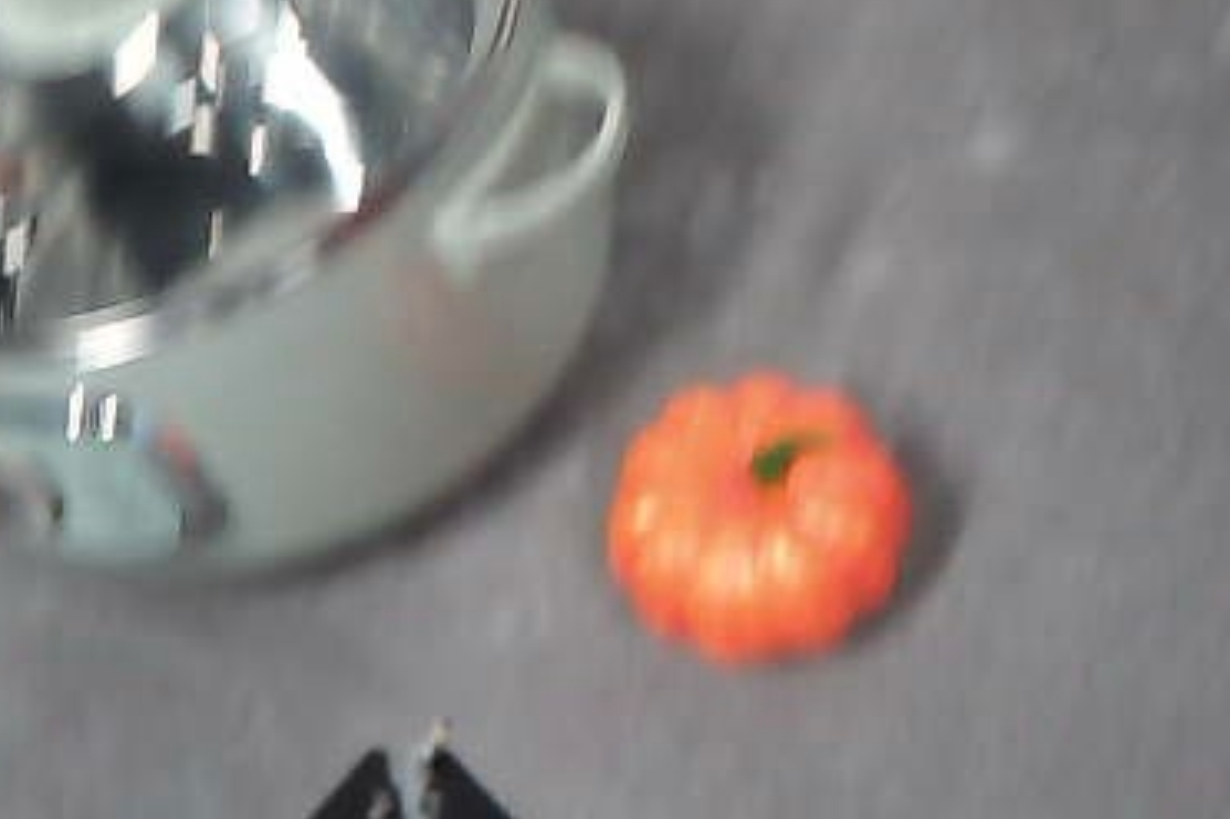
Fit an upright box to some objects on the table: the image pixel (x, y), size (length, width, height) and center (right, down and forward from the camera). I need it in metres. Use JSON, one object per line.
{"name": "orange pumpkin", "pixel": [764, 515], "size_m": [0.075, 0.074, 0.052], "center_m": [0.041, 0.038, 0.432]}

